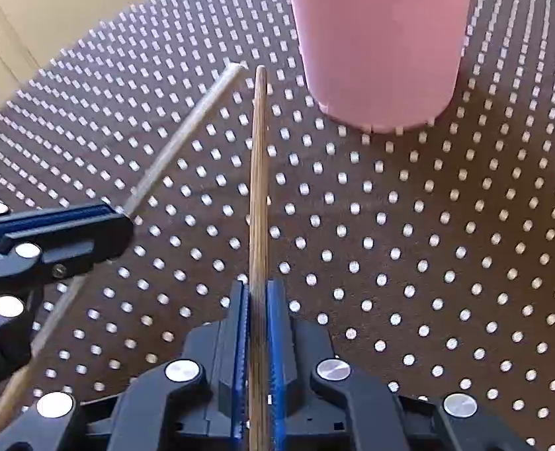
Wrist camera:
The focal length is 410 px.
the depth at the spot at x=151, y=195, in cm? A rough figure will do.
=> The depth is 19 cm.
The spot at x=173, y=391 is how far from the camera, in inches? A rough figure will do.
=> I'd say 3 in.
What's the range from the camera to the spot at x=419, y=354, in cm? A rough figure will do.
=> 14 cm, roughly.
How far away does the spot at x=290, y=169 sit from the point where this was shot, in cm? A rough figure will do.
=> 18 cm from the camera.
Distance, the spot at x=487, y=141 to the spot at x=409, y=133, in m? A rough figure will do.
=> They're about 0.04 m apart.
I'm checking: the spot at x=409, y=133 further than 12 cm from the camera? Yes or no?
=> Yes
